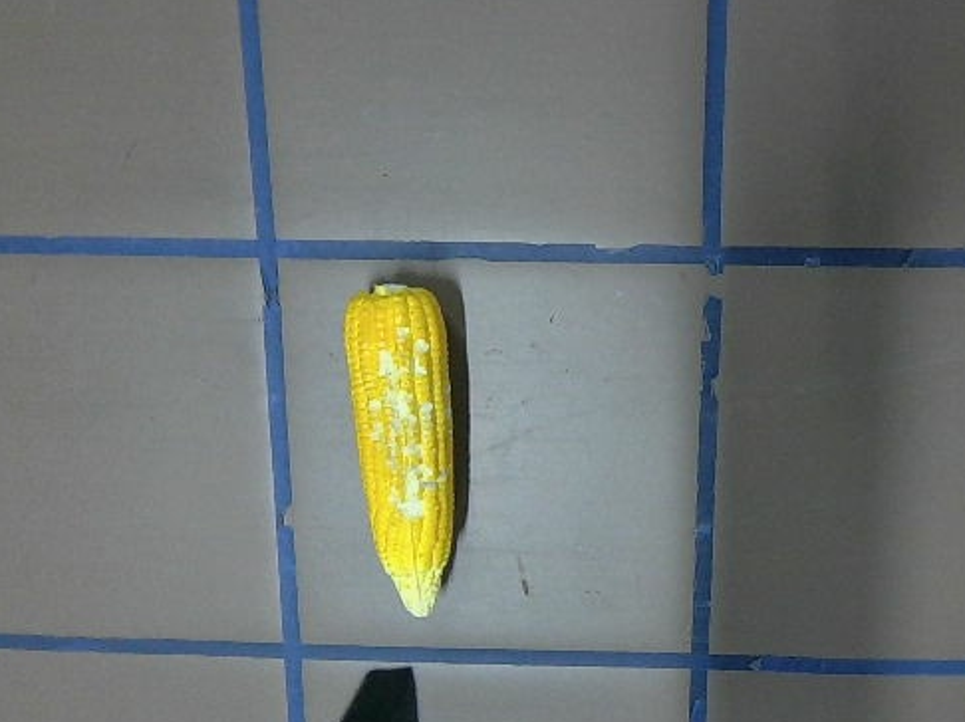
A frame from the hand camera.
Please give the horizontal and the vertical move that line up the jaws with the corn @ [396, 332]. Use meters.
Answer: Left by 0.124 m, then up by 0.036 m
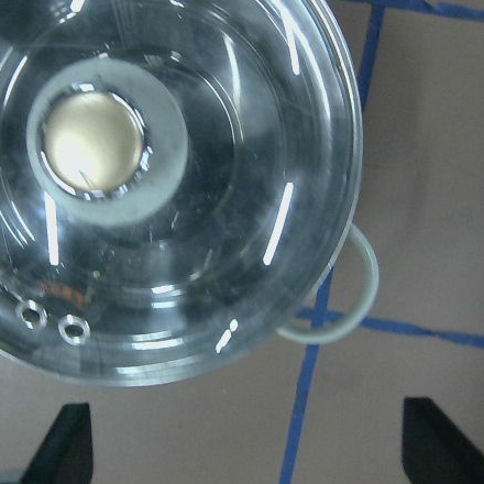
Please give the horizontal and the vertical move that line up the jaws with the lid @ [119, 146]. Use meters.
Answer: Left by 0.045 m, then up by 0.084 m
